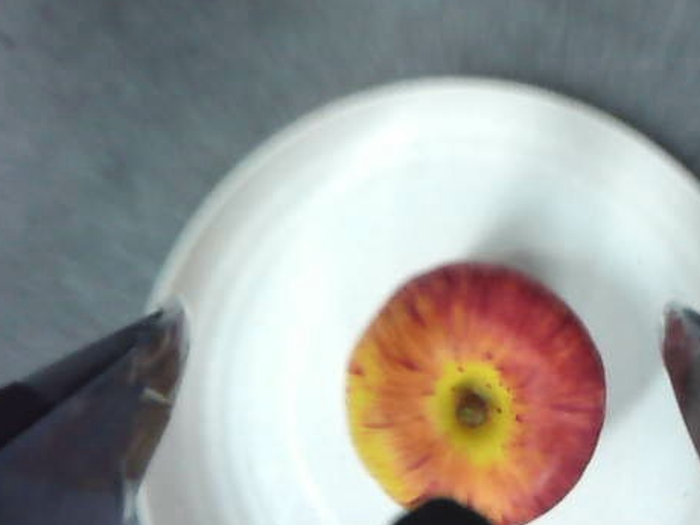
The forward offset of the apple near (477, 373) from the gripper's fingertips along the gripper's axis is 2.6 cm.
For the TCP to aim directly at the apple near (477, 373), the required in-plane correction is 1.2 cm to the right and 3.1 cm down.
